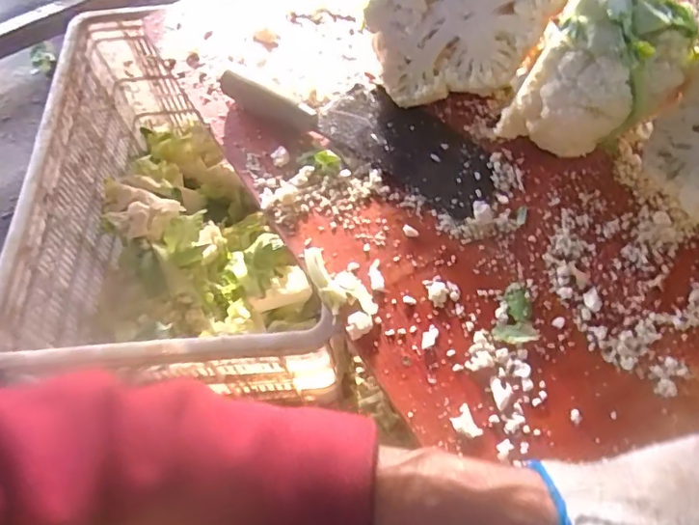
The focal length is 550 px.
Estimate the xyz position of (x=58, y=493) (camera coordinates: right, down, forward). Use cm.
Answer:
(-12.3, 9.7, 23.1)

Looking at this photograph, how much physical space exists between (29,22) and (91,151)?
1.410ft

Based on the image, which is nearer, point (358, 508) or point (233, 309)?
point (358, 508)

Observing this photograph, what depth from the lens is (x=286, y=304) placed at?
2.424ft

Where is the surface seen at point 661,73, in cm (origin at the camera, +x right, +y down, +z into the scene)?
(22.1, -13.3, 38.7)

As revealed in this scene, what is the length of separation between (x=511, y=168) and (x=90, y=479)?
1.225 ft

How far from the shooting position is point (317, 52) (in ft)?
1.799

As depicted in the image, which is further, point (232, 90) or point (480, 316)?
point (232, 90)

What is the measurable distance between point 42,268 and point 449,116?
1.555ft

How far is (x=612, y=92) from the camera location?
369 millimetres

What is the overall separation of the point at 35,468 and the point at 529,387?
0.289 metres

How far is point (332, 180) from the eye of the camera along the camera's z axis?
1.521ft

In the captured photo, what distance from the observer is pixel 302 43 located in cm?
56.2

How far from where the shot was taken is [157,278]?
726mm

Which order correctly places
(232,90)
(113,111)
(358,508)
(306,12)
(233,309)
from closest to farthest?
(358,508), (232,90), (306,12), (233,309), (113,111)

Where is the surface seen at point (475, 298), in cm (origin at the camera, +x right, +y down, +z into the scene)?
(9.3, 2.7, 40.5)

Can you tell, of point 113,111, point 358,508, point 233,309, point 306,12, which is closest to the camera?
point 358,508

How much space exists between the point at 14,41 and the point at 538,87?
3.210 ft

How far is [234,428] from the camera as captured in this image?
0.924 ft

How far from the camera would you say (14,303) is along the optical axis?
57.1cm

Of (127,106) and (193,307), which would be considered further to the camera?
(127,106)

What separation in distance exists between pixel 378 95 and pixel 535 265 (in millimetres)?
214

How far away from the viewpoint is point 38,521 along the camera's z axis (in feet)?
0.723
